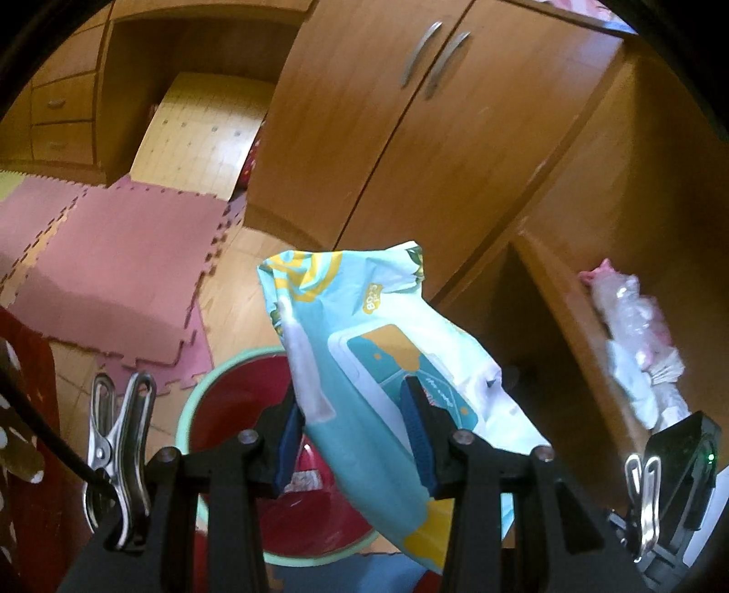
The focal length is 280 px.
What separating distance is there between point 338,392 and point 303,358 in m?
0.02

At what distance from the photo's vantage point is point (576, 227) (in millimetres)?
270

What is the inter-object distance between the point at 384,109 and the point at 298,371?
512mm

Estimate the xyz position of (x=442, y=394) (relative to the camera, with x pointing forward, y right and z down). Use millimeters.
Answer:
(144, 49, 46)

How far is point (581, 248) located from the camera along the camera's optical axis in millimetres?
292

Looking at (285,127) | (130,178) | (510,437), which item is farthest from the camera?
(130,178)

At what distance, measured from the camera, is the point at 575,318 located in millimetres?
209

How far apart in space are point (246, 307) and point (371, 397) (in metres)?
0.56

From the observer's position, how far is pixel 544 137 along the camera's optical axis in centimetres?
22.4

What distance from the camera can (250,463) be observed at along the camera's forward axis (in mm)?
70

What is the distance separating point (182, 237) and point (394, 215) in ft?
1.82

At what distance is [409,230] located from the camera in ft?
1.53

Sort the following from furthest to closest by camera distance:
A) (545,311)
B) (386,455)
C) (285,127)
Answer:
(285,127)
(545,311)
(386,455)

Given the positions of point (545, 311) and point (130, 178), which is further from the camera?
point (130, 178)

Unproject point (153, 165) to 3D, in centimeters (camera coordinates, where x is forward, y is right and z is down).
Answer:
(68.7, -69.6, -50.4)

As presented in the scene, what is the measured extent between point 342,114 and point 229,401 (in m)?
0.54

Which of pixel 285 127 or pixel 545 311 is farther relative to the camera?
pixel 285 127

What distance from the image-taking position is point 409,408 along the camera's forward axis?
103mm

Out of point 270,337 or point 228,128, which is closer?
point 270,337

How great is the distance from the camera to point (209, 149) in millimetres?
728

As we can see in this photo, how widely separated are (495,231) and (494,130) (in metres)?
0.15

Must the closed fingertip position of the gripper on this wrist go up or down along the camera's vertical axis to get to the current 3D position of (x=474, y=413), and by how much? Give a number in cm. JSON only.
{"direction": "down", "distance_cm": 2.5}

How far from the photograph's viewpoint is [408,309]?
168 mm

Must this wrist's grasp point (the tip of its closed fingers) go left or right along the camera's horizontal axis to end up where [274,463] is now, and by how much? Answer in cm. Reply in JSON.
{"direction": "left", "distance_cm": 2.3}

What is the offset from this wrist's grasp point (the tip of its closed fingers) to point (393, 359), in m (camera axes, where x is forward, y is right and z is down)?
(0.011, 0.021, -0.009)

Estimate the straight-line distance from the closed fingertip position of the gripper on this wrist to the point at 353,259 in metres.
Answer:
0.07

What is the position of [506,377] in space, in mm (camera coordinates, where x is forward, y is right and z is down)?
(498, 313, 137)
